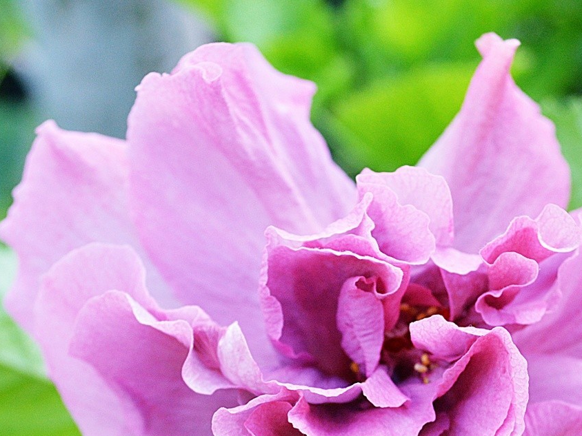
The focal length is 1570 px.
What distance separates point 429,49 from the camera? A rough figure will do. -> Estimated at 270 mm.
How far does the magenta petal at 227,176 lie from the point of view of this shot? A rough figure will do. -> That's 182 mm.
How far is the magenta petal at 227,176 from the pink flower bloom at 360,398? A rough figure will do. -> I'd say 31 mm.
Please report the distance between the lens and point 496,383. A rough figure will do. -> Its depth is about 167 mm.
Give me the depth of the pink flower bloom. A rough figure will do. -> It's 176 mm away.
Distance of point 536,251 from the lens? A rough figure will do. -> The camera is 170 mm from point 536,251.
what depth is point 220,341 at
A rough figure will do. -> I'd estimate 170 mm.
